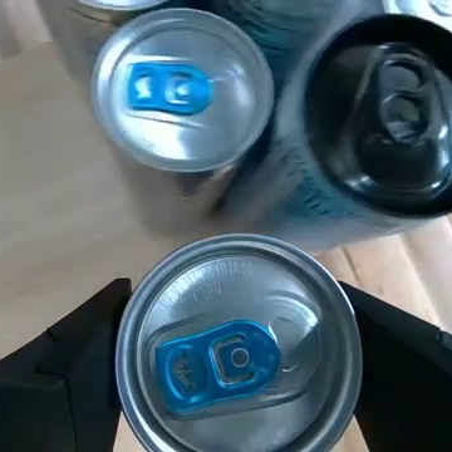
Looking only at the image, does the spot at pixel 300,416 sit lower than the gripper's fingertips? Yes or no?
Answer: Yes
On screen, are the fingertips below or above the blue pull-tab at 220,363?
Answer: Above
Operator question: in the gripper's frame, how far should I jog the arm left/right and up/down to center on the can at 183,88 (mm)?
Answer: 16 millimetres to the left, 52 millimetres up
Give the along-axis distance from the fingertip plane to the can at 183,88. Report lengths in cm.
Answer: 2.9 centimetres
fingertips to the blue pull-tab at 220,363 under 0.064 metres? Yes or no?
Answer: Yes
